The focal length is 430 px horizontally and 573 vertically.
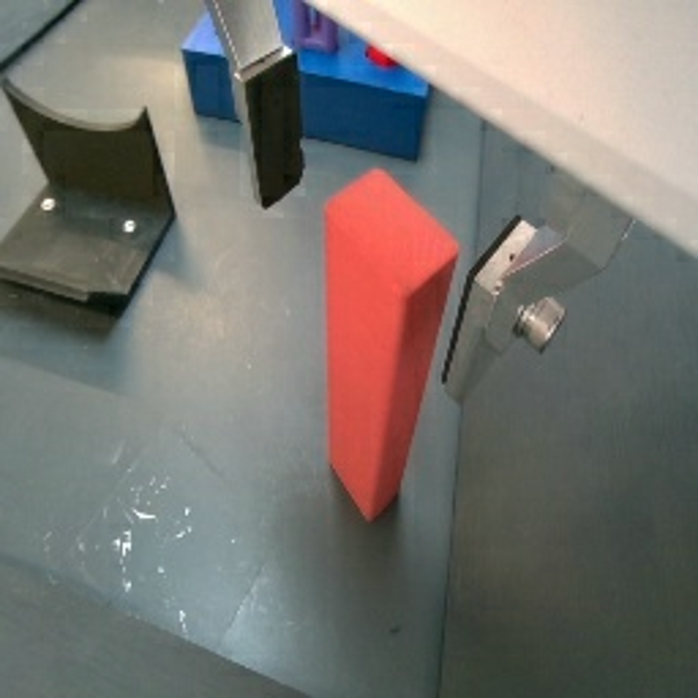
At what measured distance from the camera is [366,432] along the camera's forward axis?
190 mm

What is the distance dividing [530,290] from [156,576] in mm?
222

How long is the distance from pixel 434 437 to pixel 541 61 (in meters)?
0.221

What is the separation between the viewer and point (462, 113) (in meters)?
0.434

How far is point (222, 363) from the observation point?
29.5 centimetres

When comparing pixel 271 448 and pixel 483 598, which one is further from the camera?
pixel 271 448

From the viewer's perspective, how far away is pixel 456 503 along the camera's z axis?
0.798 ft

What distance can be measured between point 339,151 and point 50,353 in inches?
10.63

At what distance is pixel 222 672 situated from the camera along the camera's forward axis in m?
0.200

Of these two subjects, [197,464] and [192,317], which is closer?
[197,464]

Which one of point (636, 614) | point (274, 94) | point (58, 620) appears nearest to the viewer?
point (274, 94)

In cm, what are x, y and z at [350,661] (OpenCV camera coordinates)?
(0.5, 12.0, 21.6)

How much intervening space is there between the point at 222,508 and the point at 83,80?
41.2cm

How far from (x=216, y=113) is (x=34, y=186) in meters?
0.171

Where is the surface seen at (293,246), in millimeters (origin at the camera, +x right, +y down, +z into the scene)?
(-39, -62, 346)

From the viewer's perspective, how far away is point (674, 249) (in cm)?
20.7

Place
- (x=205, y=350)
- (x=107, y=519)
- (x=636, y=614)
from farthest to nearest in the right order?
(x=205, y=350) > (x=107, y=519) > (x=636, y=614)

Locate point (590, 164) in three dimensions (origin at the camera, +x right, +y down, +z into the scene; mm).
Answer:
(40, -22, 68)

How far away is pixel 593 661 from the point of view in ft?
0.527

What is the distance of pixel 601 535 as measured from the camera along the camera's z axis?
0.582ft

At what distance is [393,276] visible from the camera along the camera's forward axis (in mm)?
129

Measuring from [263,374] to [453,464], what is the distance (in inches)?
5.22

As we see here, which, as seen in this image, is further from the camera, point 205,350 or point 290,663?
point 205,350
